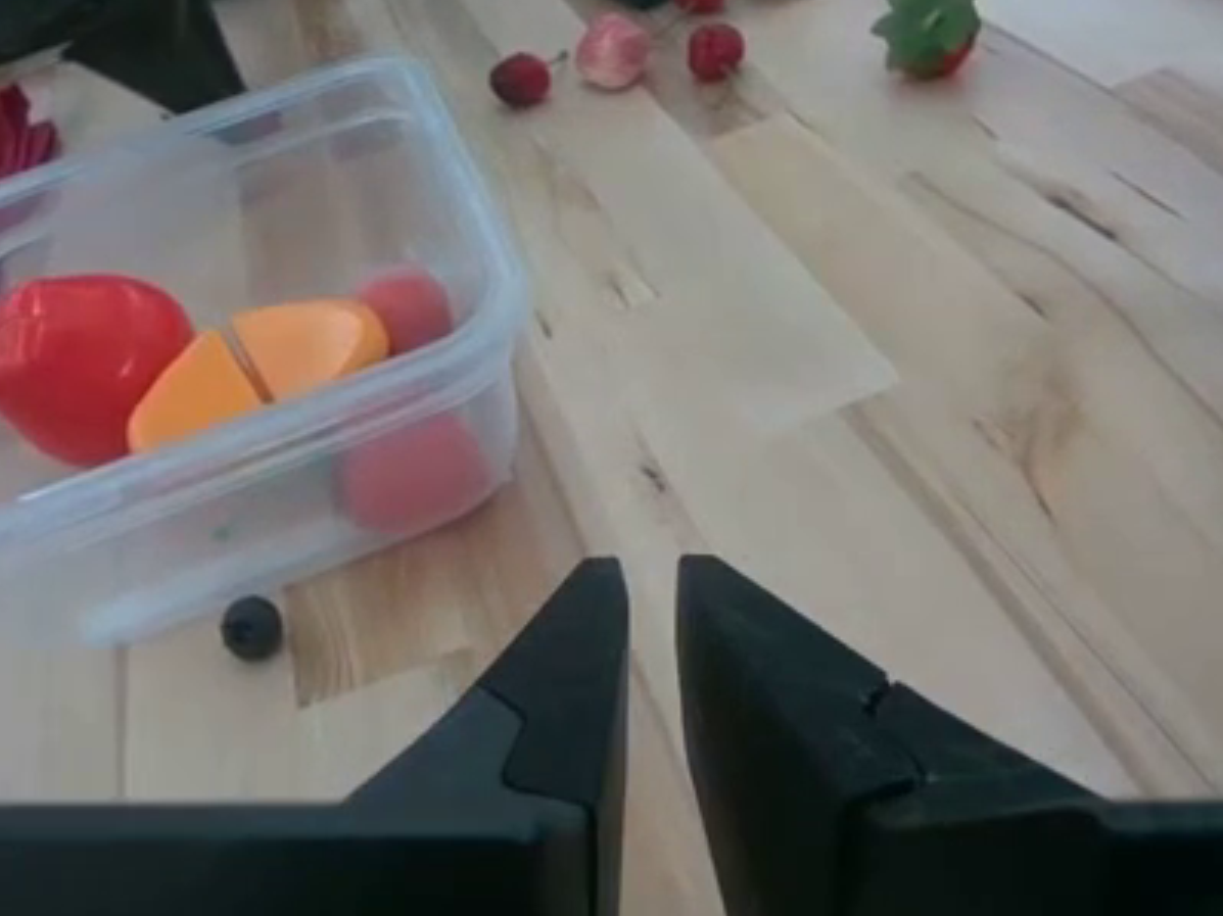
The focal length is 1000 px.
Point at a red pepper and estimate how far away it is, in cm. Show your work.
Location: (78, 338)
Edge pixels: (24, 433), (117, 277)
Size in the image = √((117 − 24)² + (433 − 277)²) = 182 px
Actual size ≈ 5.2 cm
Depth = focal length × actual size / size in the image = 1000 × 5.2 / 182 = 28.6 cm
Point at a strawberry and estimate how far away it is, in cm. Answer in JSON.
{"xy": [718, 38], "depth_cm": 40.1}
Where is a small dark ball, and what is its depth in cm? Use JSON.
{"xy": [249, 629], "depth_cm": 24.8}
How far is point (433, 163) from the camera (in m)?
0.283
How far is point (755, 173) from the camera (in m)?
0.355
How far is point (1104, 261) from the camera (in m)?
0.284
